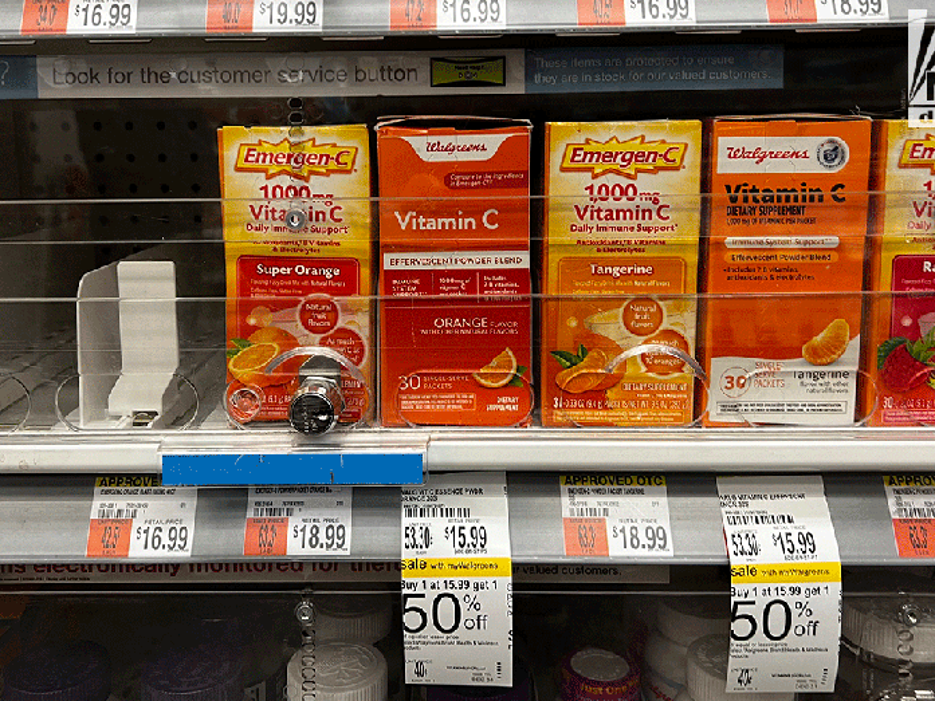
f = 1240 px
What is the Euclidean distance between pixel [113, 440] and the metal security lock located at [317, 397]? (in centimeters)
about 10.3 cm
Tell me the distance from the camera to the metal security lock located at [317, 397]. (in centimeters)
about 57.6 cm
What depth does the camera see pixel [833, 82] at? (in centimeters)
about 72.2 cm
What distance separates the orange gradient packaging located at [786, 270] from the camera? (in centimeters)
about 58.7 cm
